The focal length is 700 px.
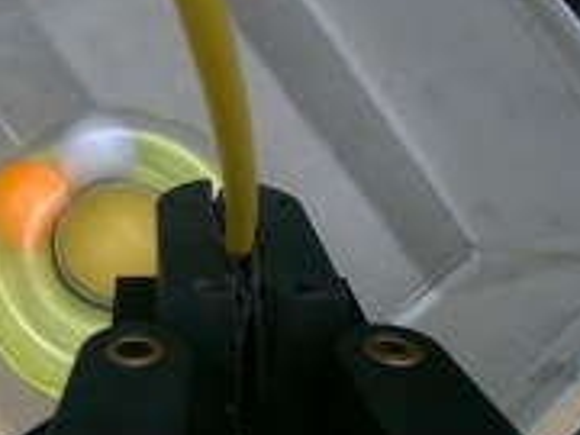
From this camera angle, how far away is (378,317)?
53.3cm

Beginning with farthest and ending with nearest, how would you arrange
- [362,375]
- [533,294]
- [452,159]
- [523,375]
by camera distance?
[452,159]
[533,294]
[523,375]
[362,375]

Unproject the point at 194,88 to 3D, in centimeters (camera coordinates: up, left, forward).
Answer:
(9.4, 6.9, 50.3)

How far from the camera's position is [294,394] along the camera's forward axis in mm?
85

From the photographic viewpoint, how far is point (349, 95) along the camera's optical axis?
546mm

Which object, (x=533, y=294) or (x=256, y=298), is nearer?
(x=256, y=298)

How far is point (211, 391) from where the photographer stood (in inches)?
3.33

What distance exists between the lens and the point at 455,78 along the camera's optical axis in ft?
1.605

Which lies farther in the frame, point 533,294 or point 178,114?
point 178,114

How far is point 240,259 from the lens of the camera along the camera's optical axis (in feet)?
0.314

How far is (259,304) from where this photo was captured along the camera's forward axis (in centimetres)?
8.8

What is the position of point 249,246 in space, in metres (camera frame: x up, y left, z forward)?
(-0.004, 0.006, 0.096)

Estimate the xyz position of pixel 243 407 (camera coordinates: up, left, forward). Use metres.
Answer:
(-0.024, 0.006, 0.089)

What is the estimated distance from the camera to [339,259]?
52.8cm

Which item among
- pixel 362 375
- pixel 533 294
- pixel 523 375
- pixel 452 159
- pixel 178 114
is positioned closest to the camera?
pixel 362 375

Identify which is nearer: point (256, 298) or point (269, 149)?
point (256, 298)

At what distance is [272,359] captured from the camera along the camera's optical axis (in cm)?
8.4

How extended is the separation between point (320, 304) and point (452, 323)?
0.430m

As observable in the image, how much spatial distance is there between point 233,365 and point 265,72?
457 mm

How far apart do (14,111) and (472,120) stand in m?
0.311

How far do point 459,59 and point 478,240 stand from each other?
0.148 meters

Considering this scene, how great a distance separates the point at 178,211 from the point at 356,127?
0.440 meters

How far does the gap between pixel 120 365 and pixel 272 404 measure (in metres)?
0.022
